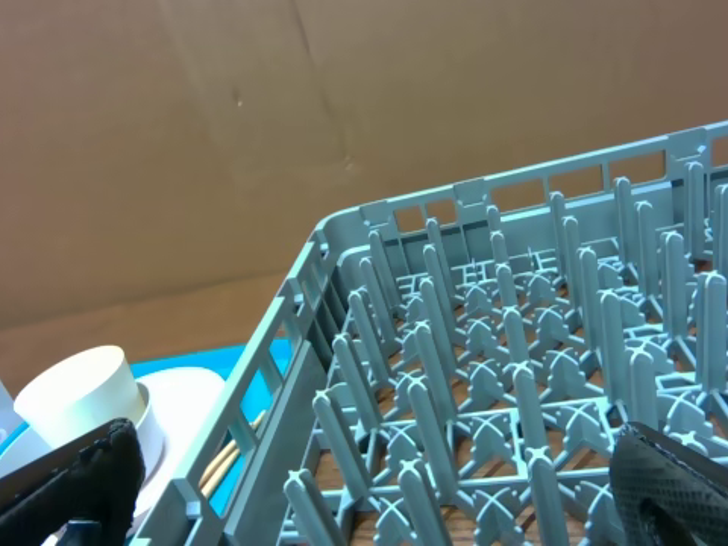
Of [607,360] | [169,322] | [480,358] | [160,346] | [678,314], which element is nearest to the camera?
[607,360]

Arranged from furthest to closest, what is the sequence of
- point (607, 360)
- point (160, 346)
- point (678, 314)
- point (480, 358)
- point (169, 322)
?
point (169, 322), point (160, 346), point (480, 358), point (678, 314), point (607, 360)

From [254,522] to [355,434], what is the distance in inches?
3.69

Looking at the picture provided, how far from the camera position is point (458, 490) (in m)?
0.274

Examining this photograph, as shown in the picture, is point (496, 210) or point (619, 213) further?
point (496, 210)

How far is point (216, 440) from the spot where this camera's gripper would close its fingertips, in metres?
0.185

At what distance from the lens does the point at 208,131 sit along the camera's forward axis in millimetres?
605

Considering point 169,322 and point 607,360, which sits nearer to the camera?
point 607,360

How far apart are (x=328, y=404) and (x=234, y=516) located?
0.244 ft

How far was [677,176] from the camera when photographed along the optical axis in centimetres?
41.6

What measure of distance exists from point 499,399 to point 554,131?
328mm

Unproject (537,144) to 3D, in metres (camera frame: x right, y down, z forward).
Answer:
(0.193, -0.142, 0.539)

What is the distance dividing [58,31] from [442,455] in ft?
2.093

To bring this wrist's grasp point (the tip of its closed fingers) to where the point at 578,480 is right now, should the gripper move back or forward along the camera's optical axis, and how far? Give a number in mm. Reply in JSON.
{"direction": "forward", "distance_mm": 158}

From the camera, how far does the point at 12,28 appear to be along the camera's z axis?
58.9cm

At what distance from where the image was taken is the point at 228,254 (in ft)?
2.261

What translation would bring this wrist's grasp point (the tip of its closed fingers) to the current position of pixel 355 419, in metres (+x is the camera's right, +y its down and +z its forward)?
(-0.008, 0.070, 0.258)

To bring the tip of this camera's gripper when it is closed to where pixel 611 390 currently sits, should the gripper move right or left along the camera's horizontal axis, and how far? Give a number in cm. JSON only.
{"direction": "right", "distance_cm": 14.7}

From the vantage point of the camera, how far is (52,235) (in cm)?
73.5

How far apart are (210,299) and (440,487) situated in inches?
18.98

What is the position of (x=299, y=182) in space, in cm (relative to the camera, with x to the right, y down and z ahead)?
(-8.0, -11.3, 61.6)

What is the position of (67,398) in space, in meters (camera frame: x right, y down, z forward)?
(-0.201, 0.085, 0.337)

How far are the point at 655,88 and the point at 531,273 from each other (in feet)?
0.790

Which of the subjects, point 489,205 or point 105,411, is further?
point 489,205

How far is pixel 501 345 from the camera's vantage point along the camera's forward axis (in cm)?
37.6

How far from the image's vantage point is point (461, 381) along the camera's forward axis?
368 mm

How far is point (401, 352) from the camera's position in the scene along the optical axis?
430mm
